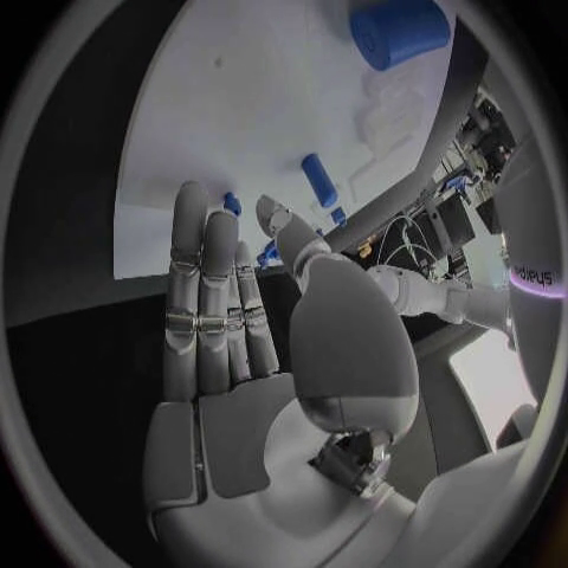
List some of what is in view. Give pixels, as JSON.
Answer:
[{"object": "big cylinder", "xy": [397, 34]}]

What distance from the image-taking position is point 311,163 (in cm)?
11.4
